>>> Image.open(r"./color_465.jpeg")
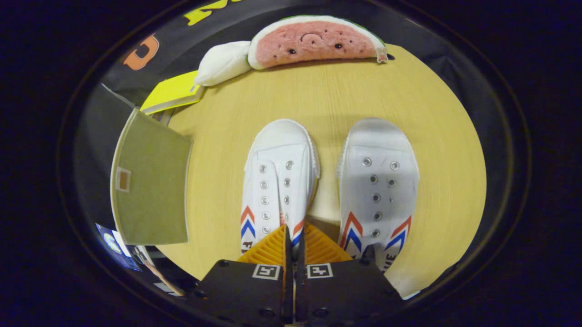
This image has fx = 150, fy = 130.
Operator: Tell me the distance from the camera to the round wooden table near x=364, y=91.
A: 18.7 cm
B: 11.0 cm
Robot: A
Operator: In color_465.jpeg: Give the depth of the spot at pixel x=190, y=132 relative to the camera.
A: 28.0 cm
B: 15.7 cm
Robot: A
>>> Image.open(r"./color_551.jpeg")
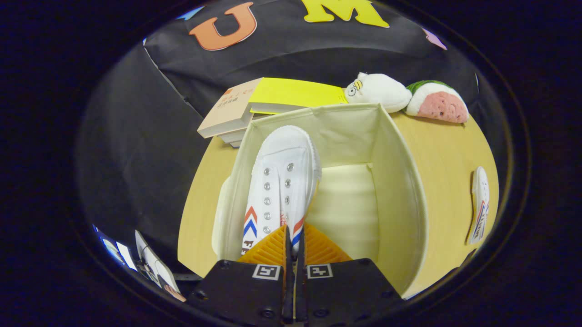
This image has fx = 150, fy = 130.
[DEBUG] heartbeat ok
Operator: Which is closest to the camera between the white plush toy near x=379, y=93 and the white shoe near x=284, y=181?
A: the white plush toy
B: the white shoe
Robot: B
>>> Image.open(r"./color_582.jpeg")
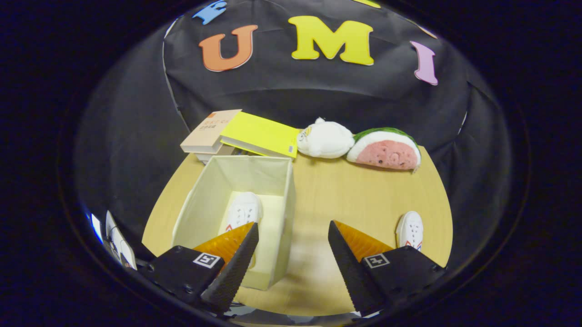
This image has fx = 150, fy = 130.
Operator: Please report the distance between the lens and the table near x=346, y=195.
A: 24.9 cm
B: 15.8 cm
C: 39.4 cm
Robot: C
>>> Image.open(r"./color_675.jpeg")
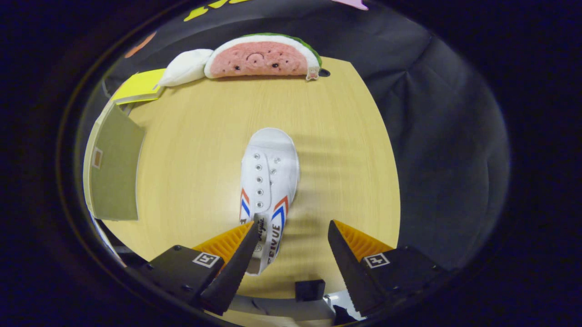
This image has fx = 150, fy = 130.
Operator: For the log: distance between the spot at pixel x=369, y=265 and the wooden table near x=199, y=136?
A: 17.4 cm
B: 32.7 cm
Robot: B
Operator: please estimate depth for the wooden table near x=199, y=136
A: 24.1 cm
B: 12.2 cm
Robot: A
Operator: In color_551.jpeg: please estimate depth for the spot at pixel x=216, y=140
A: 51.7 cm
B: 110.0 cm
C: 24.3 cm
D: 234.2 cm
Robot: A
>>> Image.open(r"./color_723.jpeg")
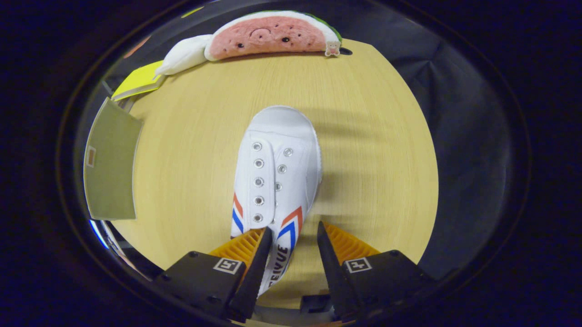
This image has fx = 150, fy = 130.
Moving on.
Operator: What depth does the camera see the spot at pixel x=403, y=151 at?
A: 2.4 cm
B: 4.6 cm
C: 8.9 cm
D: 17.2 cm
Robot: D
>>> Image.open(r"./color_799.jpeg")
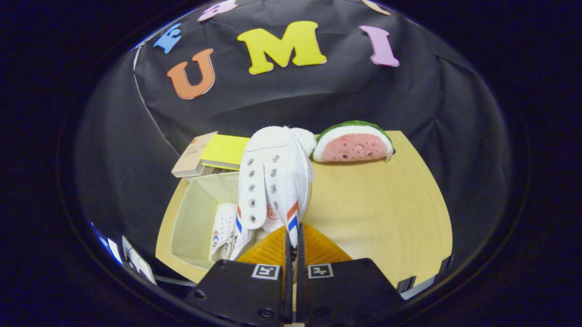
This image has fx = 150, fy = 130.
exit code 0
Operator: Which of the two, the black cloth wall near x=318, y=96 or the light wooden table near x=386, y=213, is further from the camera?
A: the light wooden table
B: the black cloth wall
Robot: B
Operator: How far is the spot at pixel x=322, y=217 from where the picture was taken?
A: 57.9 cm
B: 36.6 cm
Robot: B
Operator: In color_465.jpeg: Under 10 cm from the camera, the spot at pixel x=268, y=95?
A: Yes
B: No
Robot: B
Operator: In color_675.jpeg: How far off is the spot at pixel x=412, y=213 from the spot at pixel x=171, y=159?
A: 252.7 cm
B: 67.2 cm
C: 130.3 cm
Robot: B
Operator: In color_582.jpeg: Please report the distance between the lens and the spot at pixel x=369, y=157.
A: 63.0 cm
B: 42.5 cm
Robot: B
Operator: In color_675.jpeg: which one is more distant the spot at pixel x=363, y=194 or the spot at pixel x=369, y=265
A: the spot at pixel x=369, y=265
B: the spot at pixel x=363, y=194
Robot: B
